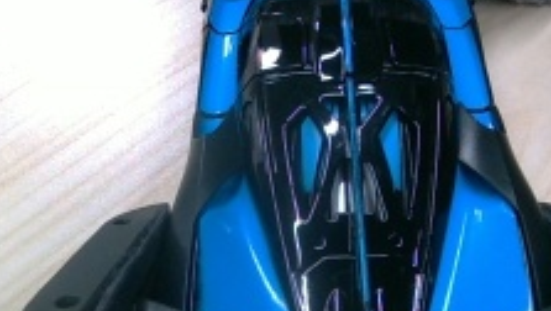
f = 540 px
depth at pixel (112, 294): 6.8cm
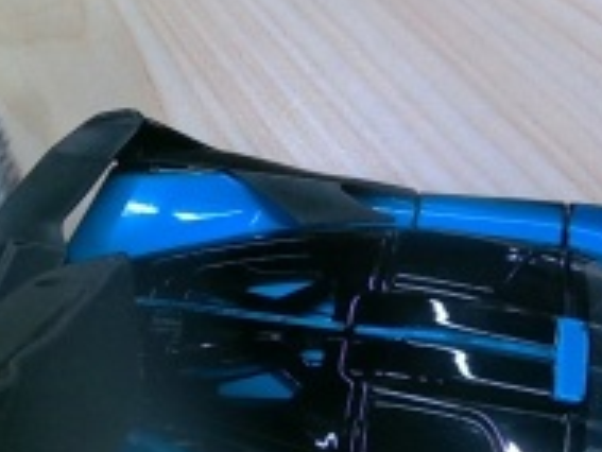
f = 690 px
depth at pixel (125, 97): 17.4cm
